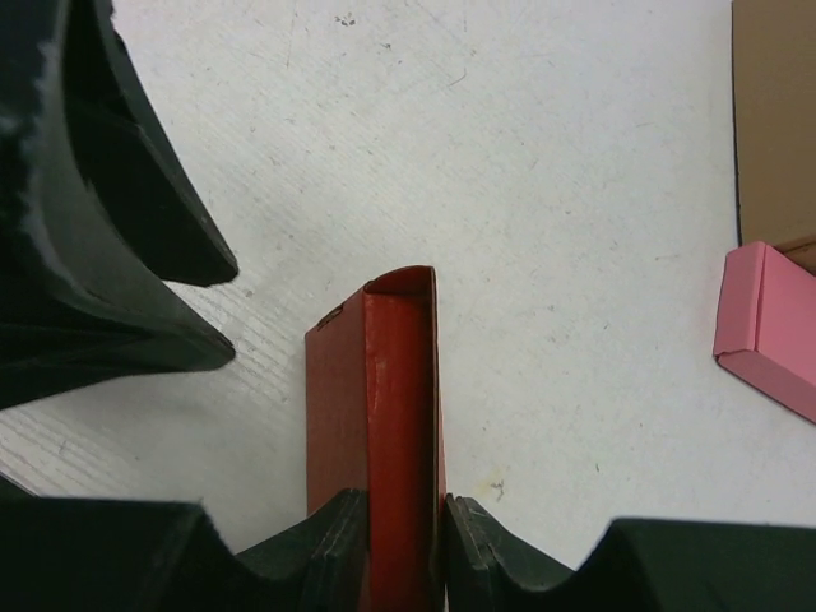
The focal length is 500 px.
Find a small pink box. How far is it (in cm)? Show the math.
Location: (766, 315)
Edge pixels: (765, 245), (765, 393)
Size in pixels = 393 - 245 = 148 px
Actual size ~ 9.2 cm
Depth = focal length * actual size / size in pixels = 500 * 9.2 / 148 = 31.1 cm
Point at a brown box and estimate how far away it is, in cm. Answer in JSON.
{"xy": [774, 31], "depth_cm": 35.0}
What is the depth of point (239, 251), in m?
0.216
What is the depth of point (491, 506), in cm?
23.1
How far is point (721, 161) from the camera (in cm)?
35.3
